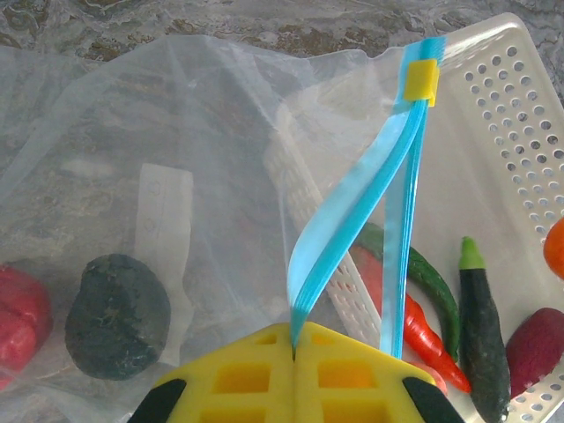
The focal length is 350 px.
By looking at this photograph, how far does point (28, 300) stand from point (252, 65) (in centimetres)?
23.7

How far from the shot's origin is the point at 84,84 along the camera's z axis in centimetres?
25.4

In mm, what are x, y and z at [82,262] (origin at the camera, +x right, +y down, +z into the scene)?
(-143, 35, 241)

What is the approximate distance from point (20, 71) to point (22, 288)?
155mm

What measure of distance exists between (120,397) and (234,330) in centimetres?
9.0

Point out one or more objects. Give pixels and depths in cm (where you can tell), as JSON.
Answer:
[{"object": "zipper", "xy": [352, 207]}, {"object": "zip-top bag", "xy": [177, 132], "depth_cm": 27.2}]

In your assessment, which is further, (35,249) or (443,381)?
(443,381)

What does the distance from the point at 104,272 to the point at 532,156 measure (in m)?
0.382

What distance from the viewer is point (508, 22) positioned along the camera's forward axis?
0.291 metres

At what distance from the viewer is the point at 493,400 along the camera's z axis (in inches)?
11.95

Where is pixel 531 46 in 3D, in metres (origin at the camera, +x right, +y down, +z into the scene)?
(0.213, -0.144, 0.296)

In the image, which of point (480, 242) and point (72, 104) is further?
point (480, 242)

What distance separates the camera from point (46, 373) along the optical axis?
0.226 m

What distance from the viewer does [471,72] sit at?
343mm

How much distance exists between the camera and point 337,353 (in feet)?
0.237

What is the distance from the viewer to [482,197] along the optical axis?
364mm

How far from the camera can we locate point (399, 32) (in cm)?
35.7

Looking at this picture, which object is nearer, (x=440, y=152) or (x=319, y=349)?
(x=319, y=349)
